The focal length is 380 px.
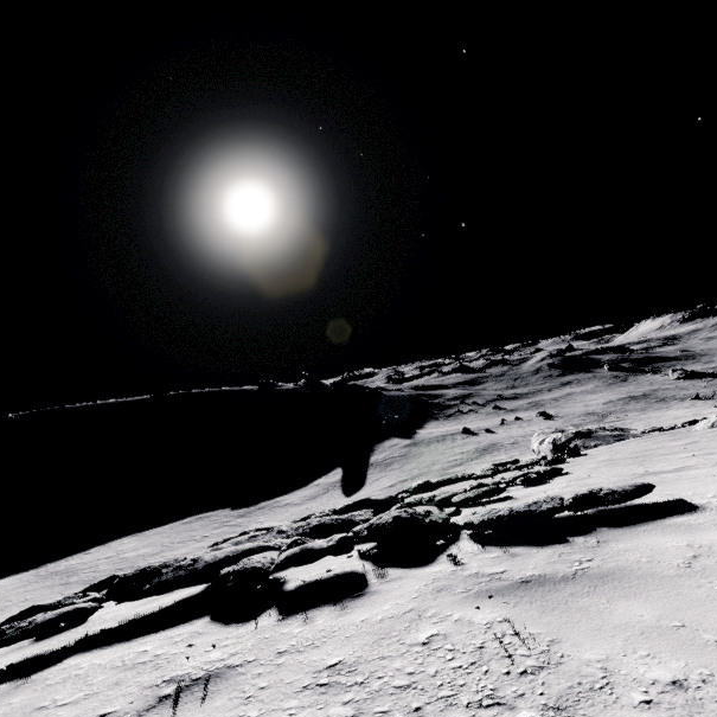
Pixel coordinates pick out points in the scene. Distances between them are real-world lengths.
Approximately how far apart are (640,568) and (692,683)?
1.35 meters

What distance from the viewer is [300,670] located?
6.99ft

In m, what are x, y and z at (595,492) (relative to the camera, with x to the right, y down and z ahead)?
(2.74, 1.57, 4.31)

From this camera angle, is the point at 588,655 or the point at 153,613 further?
the point at 153,613

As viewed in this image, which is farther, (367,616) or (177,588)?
(177,588)

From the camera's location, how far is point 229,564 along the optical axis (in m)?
4.69

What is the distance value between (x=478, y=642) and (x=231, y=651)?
1.79 m

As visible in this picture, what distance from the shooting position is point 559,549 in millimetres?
3362

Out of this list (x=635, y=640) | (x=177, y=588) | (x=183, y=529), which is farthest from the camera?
(x=183, y=529)

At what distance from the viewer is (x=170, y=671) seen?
262cm

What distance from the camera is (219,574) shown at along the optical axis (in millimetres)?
4354

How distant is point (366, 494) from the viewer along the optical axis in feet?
141

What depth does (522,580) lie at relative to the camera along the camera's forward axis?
283 cm

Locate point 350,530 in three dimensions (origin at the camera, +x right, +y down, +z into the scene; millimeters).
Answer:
(-147, 3243, 6987)

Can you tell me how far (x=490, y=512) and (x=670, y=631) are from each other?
2486 millimetres

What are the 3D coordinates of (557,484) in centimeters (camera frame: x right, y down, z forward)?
(405, 260, 760)

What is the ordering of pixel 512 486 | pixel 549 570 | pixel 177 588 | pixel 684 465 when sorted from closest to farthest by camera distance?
pixel 549 570 < pixel 177 588 < pixel 684 465 < pixel 512 486

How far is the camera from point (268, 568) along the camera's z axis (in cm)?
410

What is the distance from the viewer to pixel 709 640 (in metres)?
1.72

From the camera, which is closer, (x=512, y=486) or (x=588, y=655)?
(x=588, y=655)

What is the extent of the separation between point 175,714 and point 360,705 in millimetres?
1063

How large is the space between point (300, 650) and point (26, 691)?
8.00 feet

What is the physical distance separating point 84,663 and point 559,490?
6864 millimetres
